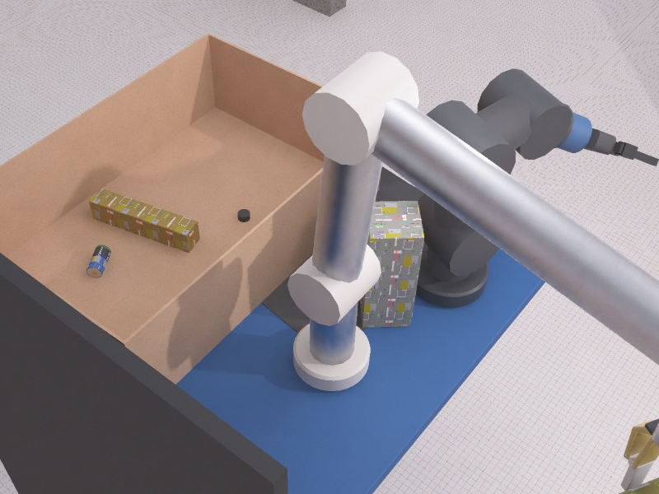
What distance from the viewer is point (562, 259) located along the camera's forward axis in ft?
2.65

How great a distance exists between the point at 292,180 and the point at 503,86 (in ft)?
1.42

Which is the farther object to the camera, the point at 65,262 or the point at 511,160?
the point at 65,262

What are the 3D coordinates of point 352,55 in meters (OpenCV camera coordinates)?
(0.086, -0.728, 3.154)

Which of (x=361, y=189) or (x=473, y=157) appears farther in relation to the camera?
(x=361, y=189)

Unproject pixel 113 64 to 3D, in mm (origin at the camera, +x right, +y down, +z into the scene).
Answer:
(-801, -676, 3075)

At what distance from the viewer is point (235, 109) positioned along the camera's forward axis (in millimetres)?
1634

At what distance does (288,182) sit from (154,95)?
0.29m

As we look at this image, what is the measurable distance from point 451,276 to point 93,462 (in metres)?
0.60

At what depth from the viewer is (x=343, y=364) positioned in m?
1.21

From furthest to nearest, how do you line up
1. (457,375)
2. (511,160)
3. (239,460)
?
1. (457,375)
2. (511,160)
3. (239,460)

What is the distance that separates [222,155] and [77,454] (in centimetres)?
61.9

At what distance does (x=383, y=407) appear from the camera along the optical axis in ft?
3.94

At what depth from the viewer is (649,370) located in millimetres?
2189

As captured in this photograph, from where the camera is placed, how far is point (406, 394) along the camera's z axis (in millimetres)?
1218

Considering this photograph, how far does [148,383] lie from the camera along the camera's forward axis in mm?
839

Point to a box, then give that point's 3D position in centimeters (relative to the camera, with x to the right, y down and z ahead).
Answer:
[396,263], at (9.6, 2.3, 119.1)

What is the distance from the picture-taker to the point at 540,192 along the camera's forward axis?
104.47 inches
